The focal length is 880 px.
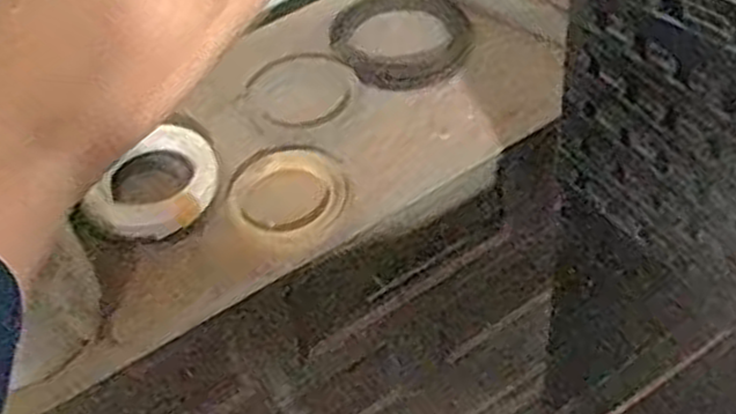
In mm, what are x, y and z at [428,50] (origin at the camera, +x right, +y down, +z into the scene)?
(82, -211, 1182)

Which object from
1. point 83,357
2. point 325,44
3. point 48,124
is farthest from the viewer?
point 325,44

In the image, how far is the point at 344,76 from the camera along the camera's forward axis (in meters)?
1.160

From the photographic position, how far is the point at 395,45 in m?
1.192

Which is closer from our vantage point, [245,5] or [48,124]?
[48,124]

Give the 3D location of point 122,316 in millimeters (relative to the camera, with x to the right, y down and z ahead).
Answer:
(-258, 115, 928)

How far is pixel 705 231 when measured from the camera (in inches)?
24.86

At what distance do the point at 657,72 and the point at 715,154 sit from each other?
66mm

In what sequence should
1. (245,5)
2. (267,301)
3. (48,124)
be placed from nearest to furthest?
(48,124) < (245,5) < (267,301)

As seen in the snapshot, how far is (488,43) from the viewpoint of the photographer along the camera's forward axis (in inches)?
46.27

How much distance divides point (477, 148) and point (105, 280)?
45.3cm

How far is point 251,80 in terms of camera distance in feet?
3.799

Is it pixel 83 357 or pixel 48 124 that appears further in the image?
pixel 83 357

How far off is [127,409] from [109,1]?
75.5cm

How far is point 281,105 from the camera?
1.120 m

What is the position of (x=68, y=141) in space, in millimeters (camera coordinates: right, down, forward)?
(-116, -25, 344)

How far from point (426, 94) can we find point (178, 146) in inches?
12.61

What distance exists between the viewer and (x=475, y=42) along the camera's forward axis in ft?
3.879

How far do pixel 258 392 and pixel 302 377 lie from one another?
0.063m

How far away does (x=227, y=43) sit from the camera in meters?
0.387

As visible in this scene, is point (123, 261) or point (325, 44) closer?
point (123, 261)

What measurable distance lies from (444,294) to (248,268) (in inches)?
15.55

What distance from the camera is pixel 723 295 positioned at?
64.2 centimetres
